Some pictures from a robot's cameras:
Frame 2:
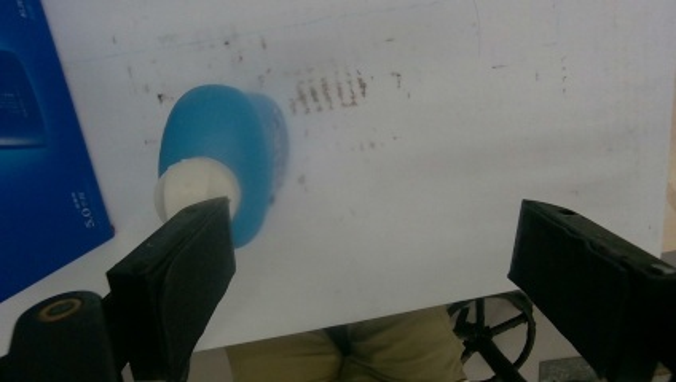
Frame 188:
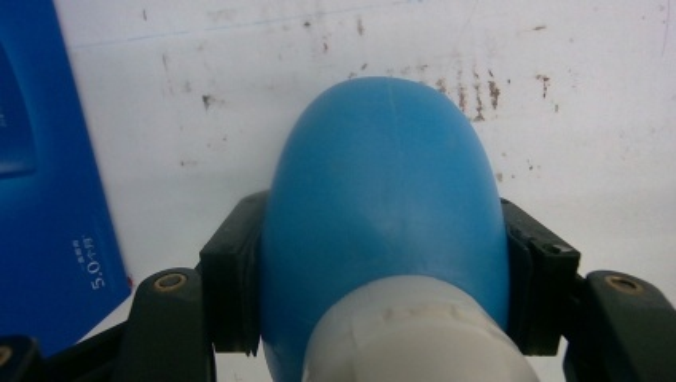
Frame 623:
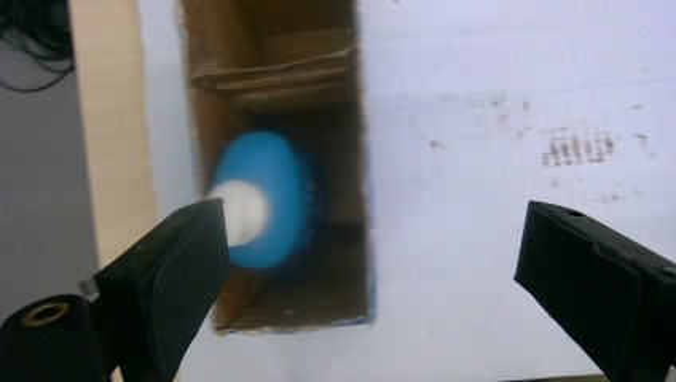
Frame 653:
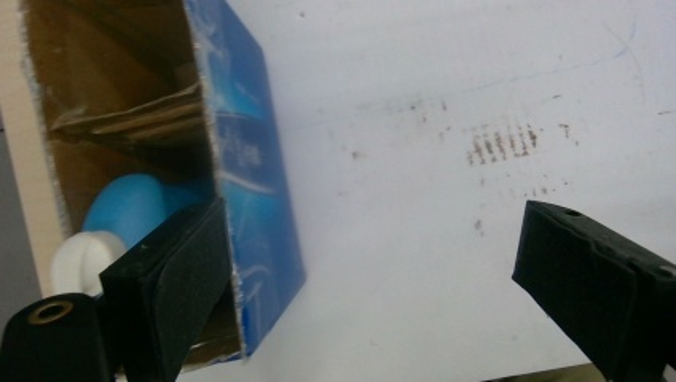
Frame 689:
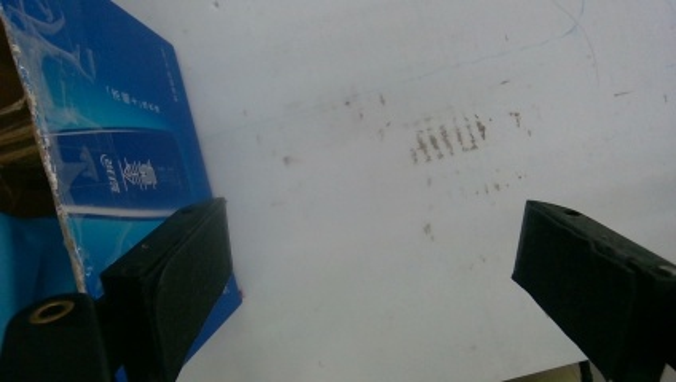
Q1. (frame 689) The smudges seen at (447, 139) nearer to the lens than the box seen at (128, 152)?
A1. no

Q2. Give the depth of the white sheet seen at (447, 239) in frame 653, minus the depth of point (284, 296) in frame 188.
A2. 27.8 centimeters

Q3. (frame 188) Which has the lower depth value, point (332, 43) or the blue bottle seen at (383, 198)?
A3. the blue bottle seen at (383, 198)

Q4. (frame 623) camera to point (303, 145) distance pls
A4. 36.0 centimeters

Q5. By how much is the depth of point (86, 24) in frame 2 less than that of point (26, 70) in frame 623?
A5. 71.6 centimeters

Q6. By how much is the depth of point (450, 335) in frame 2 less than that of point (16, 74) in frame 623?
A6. 48.7 centimeters

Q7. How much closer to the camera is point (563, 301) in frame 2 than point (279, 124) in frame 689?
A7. 23.7 centimeters

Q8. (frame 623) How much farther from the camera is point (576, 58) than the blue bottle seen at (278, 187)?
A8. 16.1 centimeters

